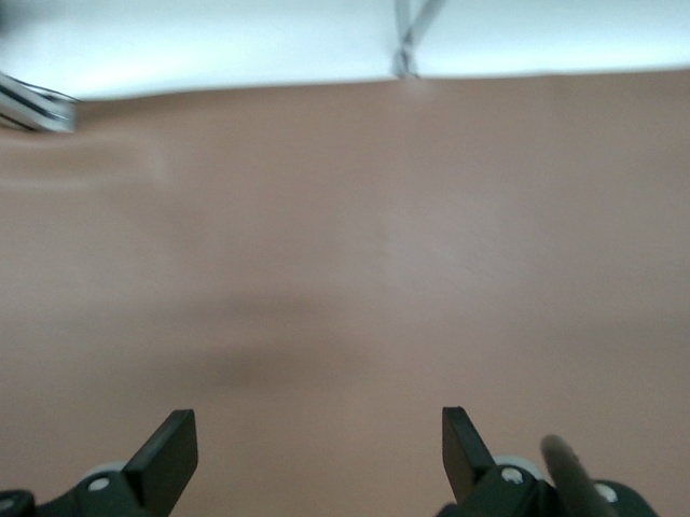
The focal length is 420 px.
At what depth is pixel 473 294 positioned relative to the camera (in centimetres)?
54.0

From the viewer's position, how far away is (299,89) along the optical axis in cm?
55.3

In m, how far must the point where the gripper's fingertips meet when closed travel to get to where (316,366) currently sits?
0.380

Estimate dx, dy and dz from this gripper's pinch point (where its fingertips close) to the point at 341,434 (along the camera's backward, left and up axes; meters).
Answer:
(-0.366, -0.002, -0.163)

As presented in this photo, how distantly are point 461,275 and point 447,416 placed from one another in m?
0.413

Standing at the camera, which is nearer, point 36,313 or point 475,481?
point 475,481

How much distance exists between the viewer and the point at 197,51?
555 millimetres

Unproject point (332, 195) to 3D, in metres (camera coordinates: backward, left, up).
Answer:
(-0.545, 0.020, 0.084)

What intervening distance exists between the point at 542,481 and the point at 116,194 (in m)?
0.581

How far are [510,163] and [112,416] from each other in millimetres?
612

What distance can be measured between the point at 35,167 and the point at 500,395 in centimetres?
67.5

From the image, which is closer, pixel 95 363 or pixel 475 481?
pixel 475 481

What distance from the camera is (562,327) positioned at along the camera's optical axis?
538mm

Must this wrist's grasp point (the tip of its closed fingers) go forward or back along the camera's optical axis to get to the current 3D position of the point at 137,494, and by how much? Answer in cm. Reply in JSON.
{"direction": "back", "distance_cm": 5.1}

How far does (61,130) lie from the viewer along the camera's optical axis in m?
0.548

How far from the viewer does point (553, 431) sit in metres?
0.531

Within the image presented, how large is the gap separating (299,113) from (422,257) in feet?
0.820

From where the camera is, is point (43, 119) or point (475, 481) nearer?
point (475, 481)

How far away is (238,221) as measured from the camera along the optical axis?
0.543 meters

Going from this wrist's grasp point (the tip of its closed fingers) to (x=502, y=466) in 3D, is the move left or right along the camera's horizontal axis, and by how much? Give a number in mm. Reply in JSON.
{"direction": "right", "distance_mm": 51}

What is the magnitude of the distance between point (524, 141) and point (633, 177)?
15.3 cm

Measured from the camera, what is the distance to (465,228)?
1.783 ft

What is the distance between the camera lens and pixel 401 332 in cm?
53.7

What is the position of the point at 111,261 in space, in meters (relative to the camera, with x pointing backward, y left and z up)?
(-0.539, 0.307, -0.001)

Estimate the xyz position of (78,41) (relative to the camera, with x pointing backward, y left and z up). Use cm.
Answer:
(-55.4, 36.2, 29.4)
